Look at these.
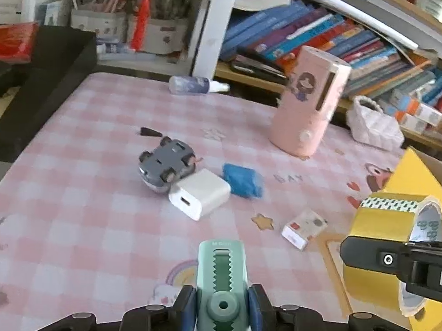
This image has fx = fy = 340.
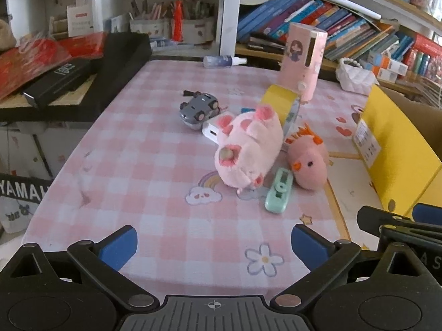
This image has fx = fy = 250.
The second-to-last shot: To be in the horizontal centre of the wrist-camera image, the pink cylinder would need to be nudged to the left.
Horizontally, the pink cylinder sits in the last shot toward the right.
